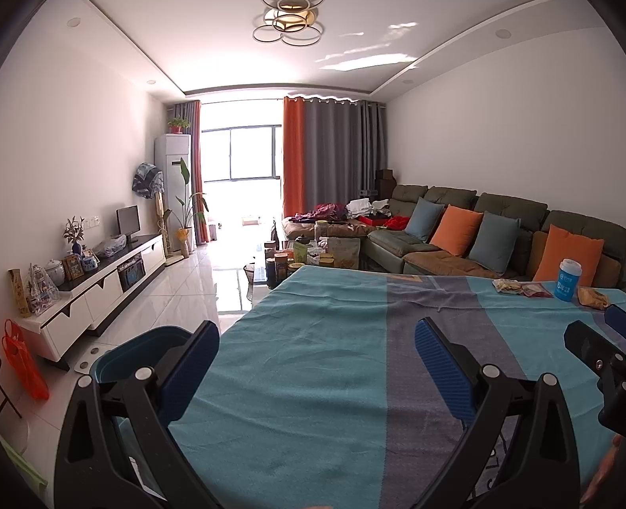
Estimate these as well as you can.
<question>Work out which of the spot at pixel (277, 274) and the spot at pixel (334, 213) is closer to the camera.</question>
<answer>The spot at pixel (277, 274)</answer>
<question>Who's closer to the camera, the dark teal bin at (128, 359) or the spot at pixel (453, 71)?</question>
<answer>The dark teal bin at (128, 359)</answer>
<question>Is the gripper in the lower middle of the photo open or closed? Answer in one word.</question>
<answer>Open</answer>
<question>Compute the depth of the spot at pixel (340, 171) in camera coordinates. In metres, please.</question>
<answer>3.41 meters</answer>
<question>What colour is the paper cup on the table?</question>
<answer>Blue with a white lid</answer>
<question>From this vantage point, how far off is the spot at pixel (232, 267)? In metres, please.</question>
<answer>2.50 meters</answer>
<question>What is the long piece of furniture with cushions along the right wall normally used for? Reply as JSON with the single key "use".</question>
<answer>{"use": "sitting or lounging"}</answer>
